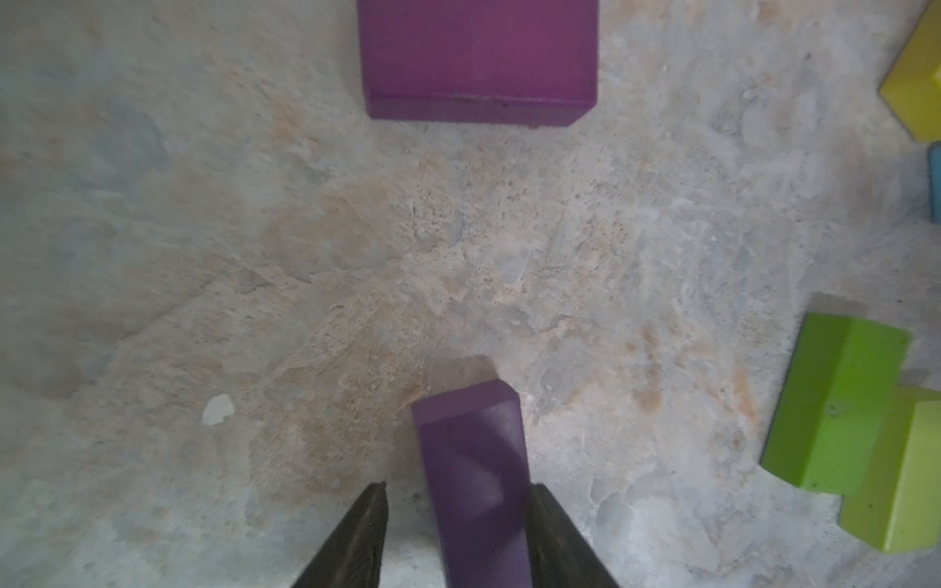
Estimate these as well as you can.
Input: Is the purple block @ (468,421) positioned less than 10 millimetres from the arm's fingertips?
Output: no
